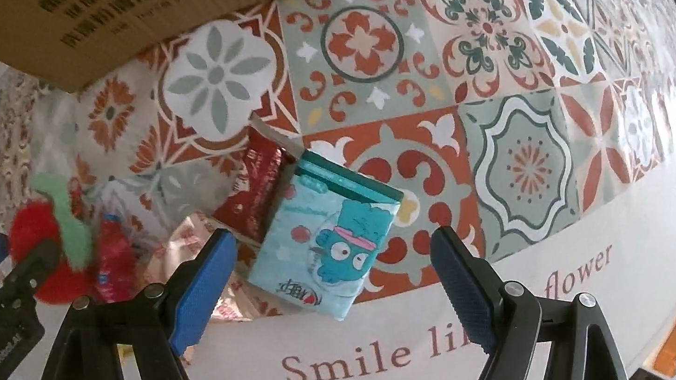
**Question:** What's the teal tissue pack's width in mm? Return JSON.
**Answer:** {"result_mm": 52}

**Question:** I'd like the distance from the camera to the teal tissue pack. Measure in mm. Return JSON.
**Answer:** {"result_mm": 124}

